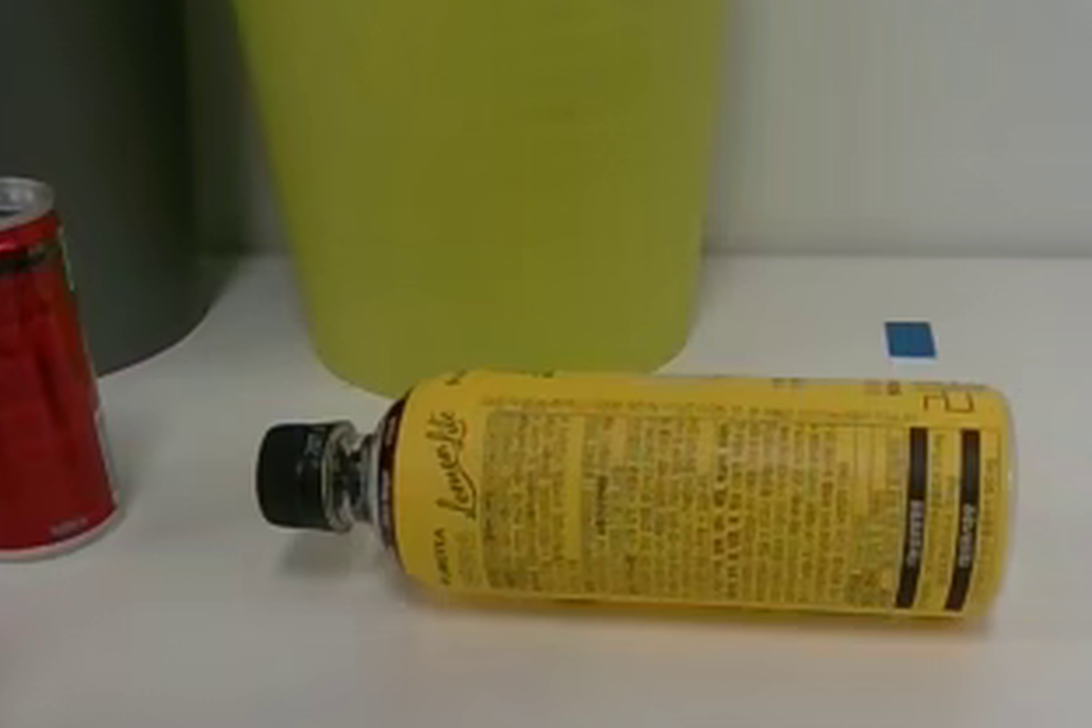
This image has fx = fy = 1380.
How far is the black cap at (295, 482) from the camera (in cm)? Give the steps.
True size ~ 2.9 cm
Edges: (295, 425), (295, 526)
Apparent size = 526 - 425 = 101 px
Distance = focal length * true size / apparent size = 1380 * 2.9 / 101 = 39.6 cm
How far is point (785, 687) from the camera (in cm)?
36.2
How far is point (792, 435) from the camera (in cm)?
35.6
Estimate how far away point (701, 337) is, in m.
0.571
